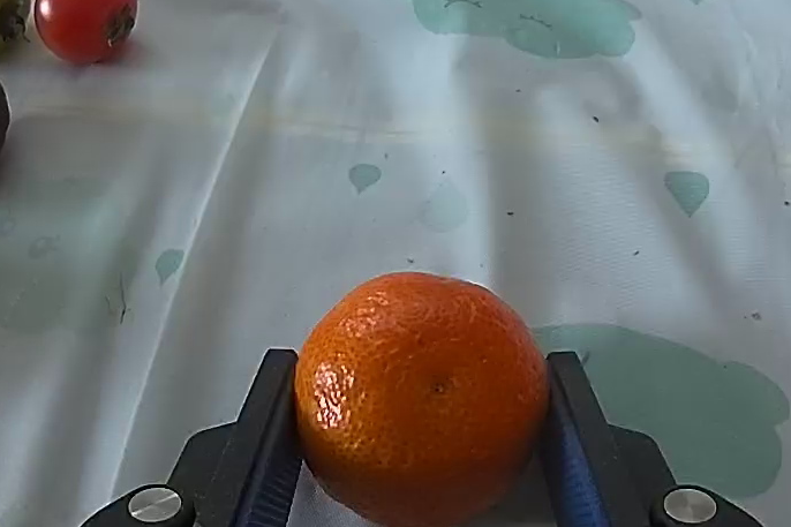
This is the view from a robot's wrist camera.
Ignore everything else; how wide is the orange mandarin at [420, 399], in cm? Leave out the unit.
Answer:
3.7
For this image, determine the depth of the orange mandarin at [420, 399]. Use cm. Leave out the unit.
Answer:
9.5
